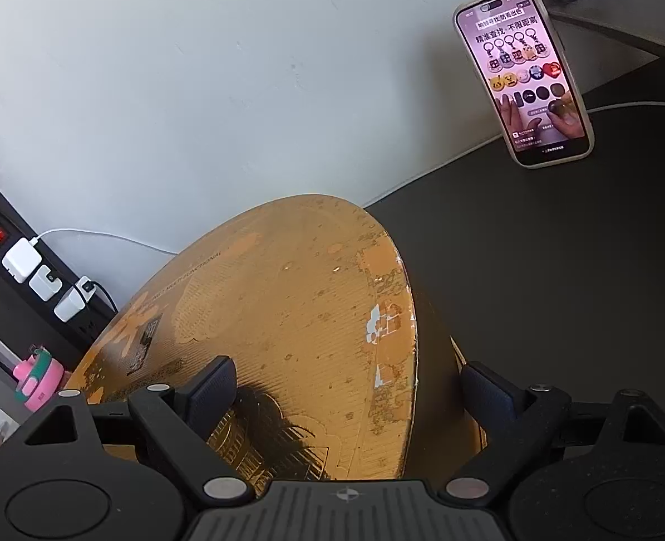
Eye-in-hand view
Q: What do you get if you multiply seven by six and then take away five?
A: Thirty-seven
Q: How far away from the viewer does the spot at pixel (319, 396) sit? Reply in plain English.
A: The spot at pixel (319, 396) sits 11.8 centimeters from the camera.
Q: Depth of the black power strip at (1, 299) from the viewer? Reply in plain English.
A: The black power strip at (1, 299) appears at a camera distance of 47.8 centimeters.
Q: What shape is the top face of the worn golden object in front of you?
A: Rounded, like a disc
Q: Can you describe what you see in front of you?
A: A worn, golden-brown rounded object sits between my gripper's black jaws, next to a dark surface and a pale wall. A phone with its screen lit is propped up at the upper right. On the left, white plugs are in a black power strip, with a pink and green item just below.
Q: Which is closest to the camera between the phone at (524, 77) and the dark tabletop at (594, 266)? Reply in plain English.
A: Between the phone at (524, 77) and the dark tabletop at (594, 266), the one that comes first in depth is the dark tabletop.
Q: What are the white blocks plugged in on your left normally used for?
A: Charging electronic devices
